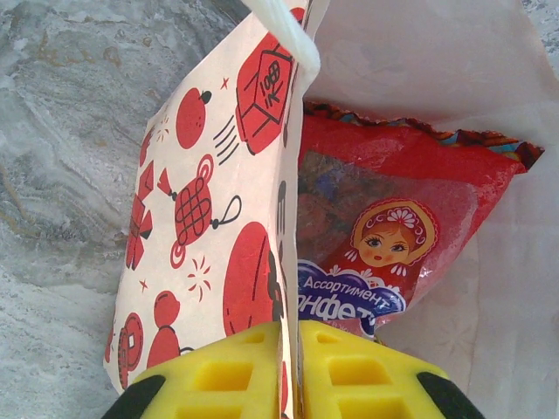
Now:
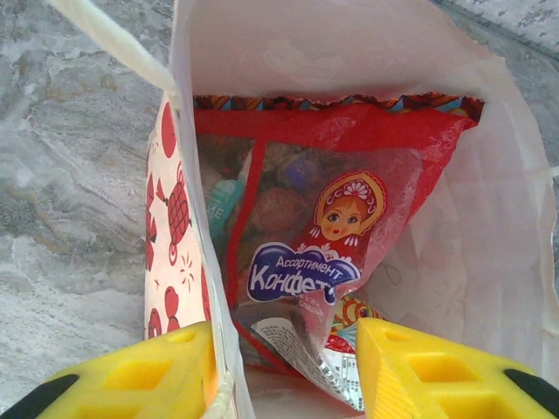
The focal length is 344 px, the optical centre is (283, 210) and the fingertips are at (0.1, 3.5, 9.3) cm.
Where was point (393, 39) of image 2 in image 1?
[472, 64]
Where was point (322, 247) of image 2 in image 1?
[362, 272]
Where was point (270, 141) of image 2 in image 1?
[308, 150]
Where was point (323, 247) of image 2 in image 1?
[363, 272]
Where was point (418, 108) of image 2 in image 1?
[471, 145]
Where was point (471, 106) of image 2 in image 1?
[527, 152]
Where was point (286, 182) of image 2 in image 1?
[318, 196]
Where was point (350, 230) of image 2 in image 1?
[396, 258]
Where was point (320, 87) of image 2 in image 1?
[364, 102]
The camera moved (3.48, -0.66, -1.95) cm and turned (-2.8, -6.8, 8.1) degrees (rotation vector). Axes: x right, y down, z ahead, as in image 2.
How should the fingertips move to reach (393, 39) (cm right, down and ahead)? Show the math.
In image 1: (472, 64)
Lens distortion: small
Corrected for the turn = (472, 64) rotated by (2.8, 6.8, -8.1) degrees = (508, 1)
Parallax in x = 508 - 393 = 115 px
Pixels from centre = 508 - 283 = 225 px
Depth = (focal length · move right - pixels from centre · move ahead) / parallax = (344 · 3.48 - 225 · (-1.95)) / 115 = (1197.12 - (-438.75)) / 115 = 1635.87 / 115 = 14.2 cm
Right of the camera = (x - centre x) · depth / focal length = (393 - 283) · 14.2 / 344 = 4.5 cm
Down from the camera = (y - centre y) · depth / focal length = (39 - 210) · 14.2 / 344 = -7.1 cm
Offset = (right, down, depth) - fingertips = (4.5, -7.1, 14.2) - (0.1, 3.5, 9.3) = (4.4, -10.6, 4.9) cm
Would closing now pinch that exact spot? no
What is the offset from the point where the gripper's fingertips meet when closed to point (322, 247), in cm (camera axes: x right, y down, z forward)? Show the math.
In image 1: (362, 272)
Lens distortion: small
Corrected for the turn = (362, 272) rotated by (2.8, 6.8, -8.1) degrees = (413, 242)
Parallax in x = 413 - 322 = 91 px
Pixels from centre = 413 - 283 = 130 px
Depth = (focal length · move right - pixels from centre · move ahead) / parallax = (344 · 3.48 - 130 · (-1.95)) / 91 = (1197.12 - (-253.5)) / 91 = 1450.62 / 91 = 15.9 cm
Right of the camera = (x - centre x) · depth / focal length = (322 - 283) · 15.9 / 344 = 1.8 cm
Down from the camera = (y - centre y) · depth / focal length = (247 - 210) · 15.9 / 344 = 1.7 cm
Offset = (right, down, depth) - fingertips = (1.8, 1.7, 15.9) - (0.1, 3.5, 9.3) = (1.7, -1.8, 6.6) cm
Would closing now pinch that exact spot? no
